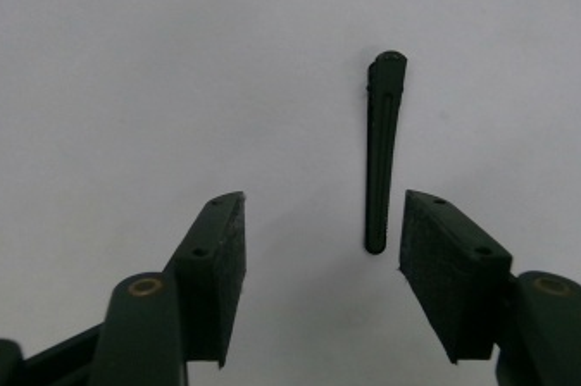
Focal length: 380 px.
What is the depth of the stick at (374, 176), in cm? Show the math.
Real span: about 7.9 cm
Endpoints: (366, 248), (389, 51)
Span in pixels = sqrt((389 - 366)^2 + (248 - 51)^2) = 198 px
Distance = focal length * real span / span in pixels = 380 * 7.9 / 198 = 15.2 cm
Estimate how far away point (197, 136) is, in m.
0.16
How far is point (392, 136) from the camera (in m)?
0.15
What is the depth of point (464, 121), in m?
0.15
